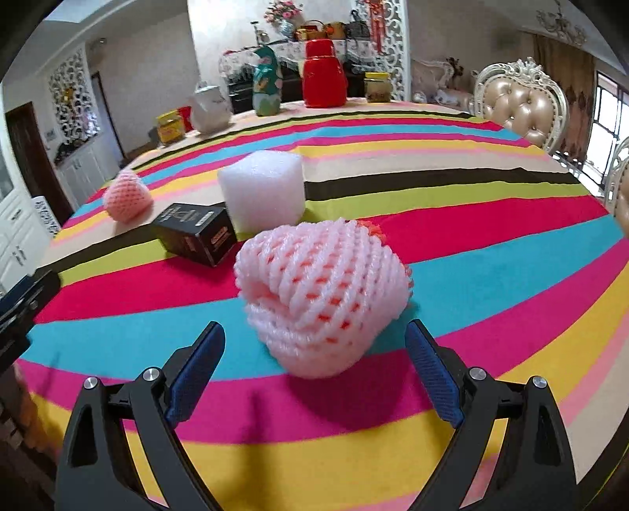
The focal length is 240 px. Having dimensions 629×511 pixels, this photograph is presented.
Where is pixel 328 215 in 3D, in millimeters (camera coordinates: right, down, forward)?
(11, -43, 237)

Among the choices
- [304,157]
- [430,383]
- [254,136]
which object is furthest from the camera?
[254,136]

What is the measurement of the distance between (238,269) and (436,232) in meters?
0.175

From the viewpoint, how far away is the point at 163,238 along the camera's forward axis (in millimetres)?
208

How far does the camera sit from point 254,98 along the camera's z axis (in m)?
0.617

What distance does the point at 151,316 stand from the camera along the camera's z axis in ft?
0.552

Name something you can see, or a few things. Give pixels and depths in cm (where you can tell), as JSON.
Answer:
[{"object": "black box", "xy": [196, 232], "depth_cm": 17.7}, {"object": "striped table", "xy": [491, 219], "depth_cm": 21.1}, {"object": "pink foam net", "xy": [322, 299]}, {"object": "white foam block", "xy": [263, 193], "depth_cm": 18.4}]

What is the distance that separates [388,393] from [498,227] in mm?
205

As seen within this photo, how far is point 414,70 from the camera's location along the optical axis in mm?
2175

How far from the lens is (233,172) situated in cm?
18.8

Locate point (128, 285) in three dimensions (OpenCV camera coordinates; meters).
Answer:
(-0.197, 0.028, 0.196)

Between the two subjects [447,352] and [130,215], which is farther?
[130,215]

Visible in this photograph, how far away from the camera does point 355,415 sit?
11.0 centimetres

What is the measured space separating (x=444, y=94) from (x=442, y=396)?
3265mm

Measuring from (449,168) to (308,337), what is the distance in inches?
12.89

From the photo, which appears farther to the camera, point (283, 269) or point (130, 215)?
point (130, 215)

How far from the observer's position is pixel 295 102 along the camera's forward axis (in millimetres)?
776

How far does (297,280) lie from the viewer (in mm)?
99
